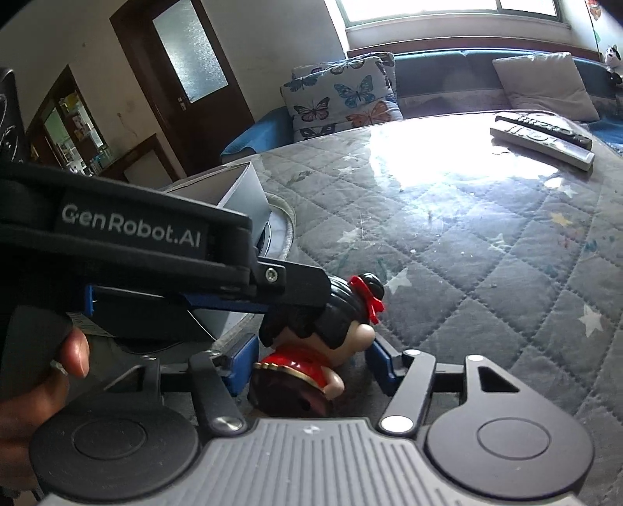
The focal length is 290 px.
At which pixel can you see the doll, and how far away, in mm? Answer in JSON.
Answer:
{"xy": [312, 346], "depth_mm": 137}

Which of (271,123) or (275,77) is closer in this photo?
(271,123)

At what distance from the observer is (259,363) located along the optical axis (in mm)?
119

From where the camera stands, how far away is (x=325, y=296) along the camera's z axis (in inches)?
5.23

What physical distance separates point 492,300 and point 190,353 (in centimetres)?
23.1

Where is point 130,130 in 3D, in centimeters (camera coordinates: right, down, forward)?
(-174.3, -133.6, 215.5)

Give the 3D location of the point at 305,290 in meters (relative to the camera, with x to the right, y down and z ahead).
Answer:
(-0.002, 0.010, 0.125)

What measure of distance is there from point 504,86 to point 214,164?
2.428m

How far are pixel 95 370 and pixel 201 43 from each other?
8.702 ft

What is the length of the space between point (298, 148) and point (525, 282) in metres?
0.454

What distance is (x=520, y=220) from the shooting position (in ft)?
0.651

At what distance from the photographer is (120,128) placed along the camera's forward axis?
214.7 centimetres

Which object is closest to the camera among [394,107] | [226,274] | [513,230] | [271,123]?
[226,274]

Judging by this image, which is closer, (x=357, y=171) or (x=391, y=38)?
(x=357, y=171)

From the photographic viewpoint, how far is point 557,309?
0.437 feet

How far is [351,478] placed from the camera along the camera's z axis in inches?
1.54

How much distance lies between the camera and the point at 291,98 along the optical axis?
1462mm

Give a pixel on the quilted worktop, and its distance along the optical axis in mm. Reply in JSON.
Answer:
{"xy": [487, 249], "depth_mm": 191}

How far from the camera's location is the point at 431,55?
1.237 metres
